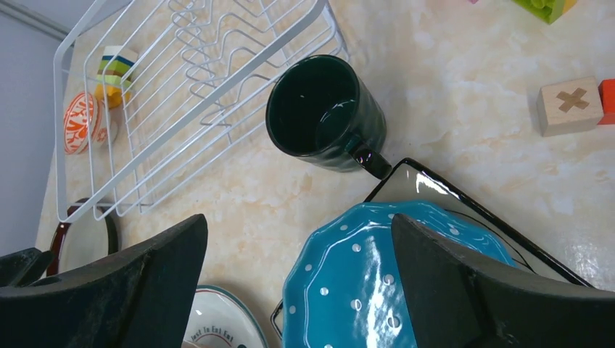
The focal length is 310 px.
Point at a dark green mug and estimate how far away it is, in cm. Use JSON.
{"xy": [325, 122], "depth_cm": 34.0}
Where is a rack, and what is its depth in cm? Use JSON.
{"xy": [216, 47], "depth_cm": 47.4}
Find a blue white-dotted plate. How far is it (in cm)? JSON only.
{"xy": [344, 302], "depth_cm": 26.7}
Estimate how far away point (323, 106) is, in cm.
32.9
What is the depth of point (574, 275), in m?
0.20
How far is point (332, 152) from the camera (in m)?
0.25
